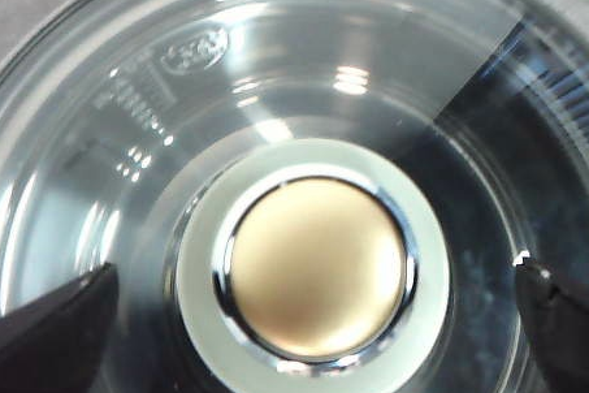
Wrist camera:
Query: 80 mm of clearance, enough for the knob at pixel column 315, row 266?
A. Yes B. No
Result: A. Yes
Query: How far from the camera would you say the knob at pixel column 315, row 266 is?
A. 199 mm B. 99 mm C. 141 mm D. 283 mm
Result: C. 141 mm
